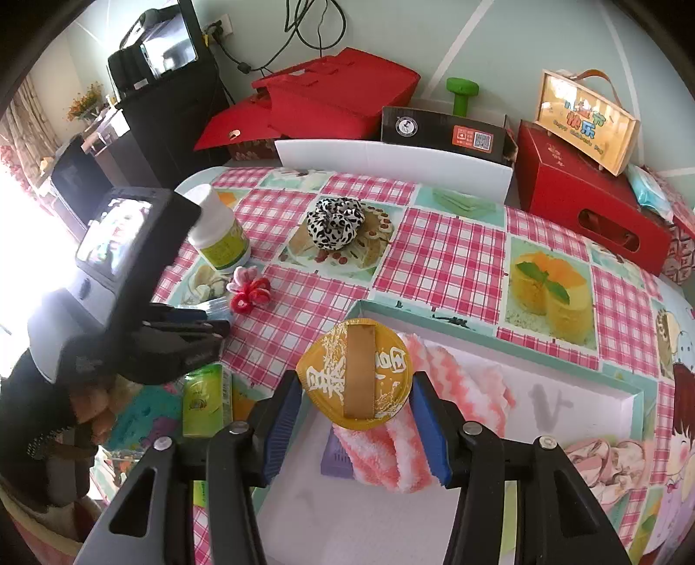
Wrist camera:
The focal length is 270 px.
Looking at this photo, what's the depth of the point at (491, 245)? Measure in mm. Roughly is fine. Digits only.
Answer: 255
Looking at this photo, what's the depth of the point at (184, 460)? Measure in mm. Roughly is fine. Digits only.
Answer: 61
Looking at this photo, what's the depth of the point at (395, 407)? Measure in mm. Roughly is fine. Digits only.
Answer: 108
